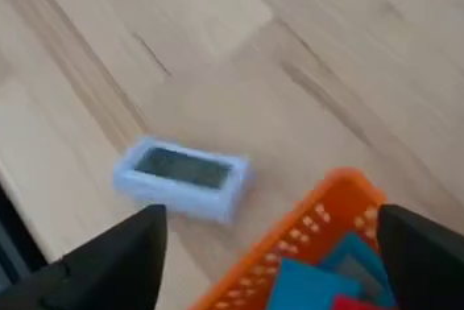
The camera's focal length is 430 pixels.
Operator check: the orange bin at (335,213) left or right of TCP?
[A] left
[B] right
[B]
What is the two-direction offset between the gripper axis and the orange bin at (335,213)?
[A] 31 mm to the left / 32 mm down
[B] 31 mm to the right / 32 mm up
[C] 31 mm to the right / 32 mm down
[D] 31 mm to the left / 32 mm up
[C]
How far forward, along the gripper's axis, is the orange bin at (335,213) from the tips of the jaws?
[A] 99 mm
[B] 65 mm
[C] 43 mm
[B]
